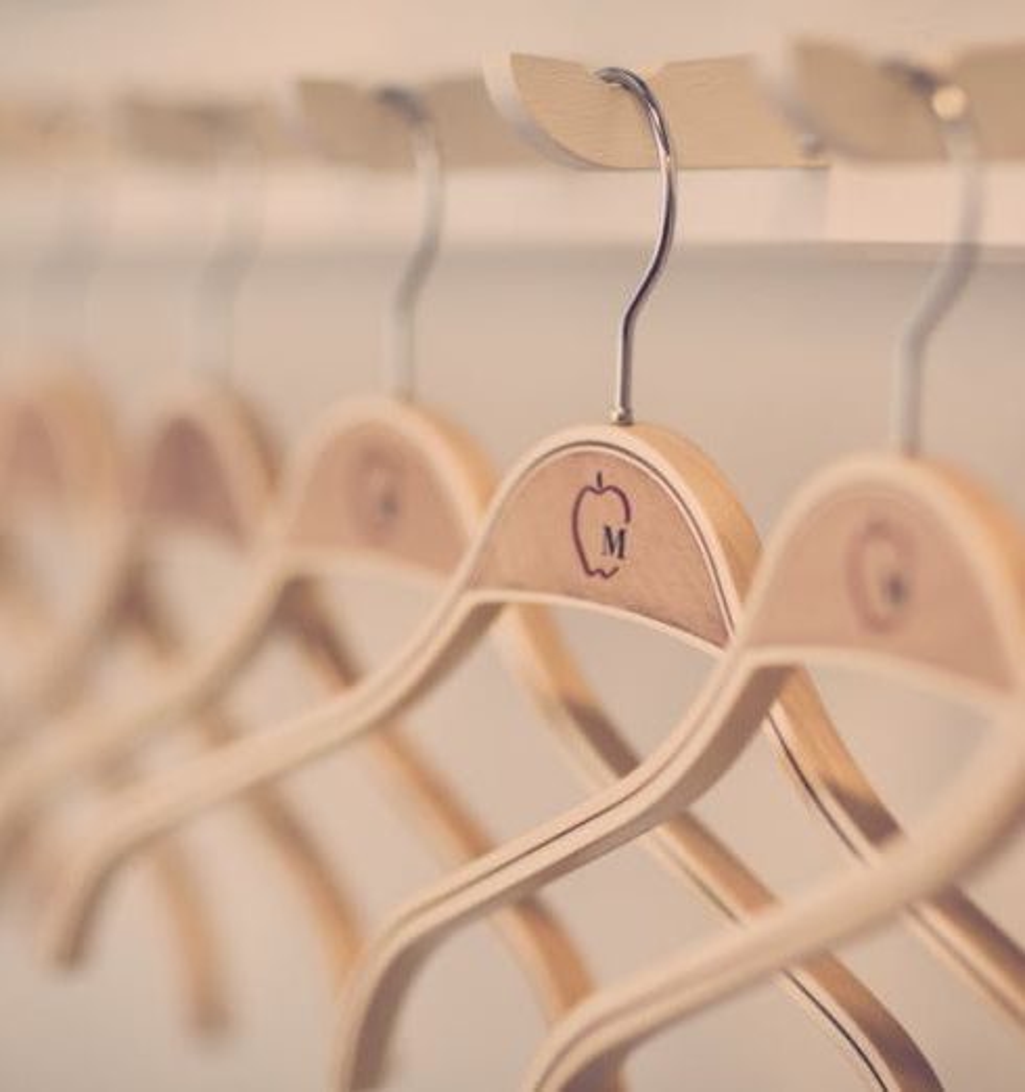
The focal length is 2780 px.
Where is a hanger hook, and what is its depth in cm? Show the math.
Position in the image: (952, 258)
Endpoints: (910, 455), (957, 86)
Span in pixels = sqrt((957 - 910)^2 + (455 - 86)^2) = 372 px
True span: about 10.2 cm
Depth = focal length * true span / span in pixels = 2780 * 10.2 / 372 = 76.2 cm
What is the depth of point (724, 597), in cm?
76.4
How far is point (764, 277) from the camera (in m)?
0.97
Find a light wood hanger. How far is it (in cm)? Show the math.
Position in the image: (486, 601)
Endpoints: (84, 844), (737, 601)
Span in pixels = sqrt((737 - 84)^2 + (844 - 601)^2) = 697 px
True span: about 20.1 cm
Depth = focal length * true span / span in pixels = 2780 * 20.1 / 697 = 80.2 cm
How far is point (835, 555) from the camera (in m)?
0.72
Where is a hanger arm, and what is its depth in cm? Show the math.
Position in the image: (444, 821)
Endpoints: (289, 603), (611, 1076)
Span in pixels = sqrt((611 - 289)^2 + (1076 - 603)^2) = 572 px
True span: about 19.3 cm
Depth = focal length * true span / span in pixels = 2780 * 19.3 / 572 = 93.8 cm
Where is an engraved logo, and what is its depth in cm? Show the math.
Position in the image: (601, 528)
Endpoints: (599, 471), (601, 578)
Span in pixels = sqrt((601 - 599)^2 + (578 - 471)^2) = 107 px
True span: about 3.0 cm
Depth = focal length * true span / span in pixels = 2780 * 3.0 / 107 = 77.9 cm
